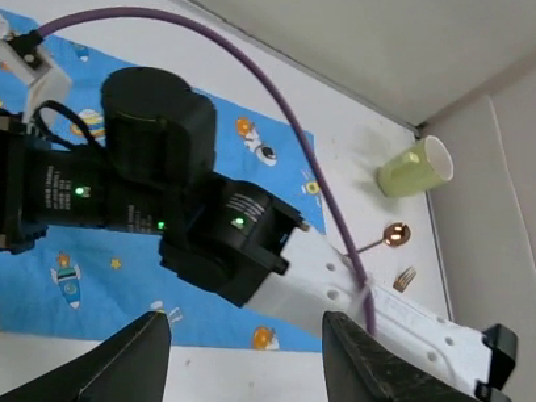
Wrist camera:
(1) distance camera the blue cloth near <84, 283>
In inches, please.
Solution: Around 20.2 in.
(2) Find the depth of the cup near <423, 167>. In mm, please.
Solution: Around 841 mm.
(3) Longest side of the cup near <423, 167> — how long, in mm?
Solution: Around 128 mm.
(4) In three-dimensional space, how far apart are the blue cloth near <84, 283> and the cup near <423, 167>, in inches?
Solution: Around 22.8 in.
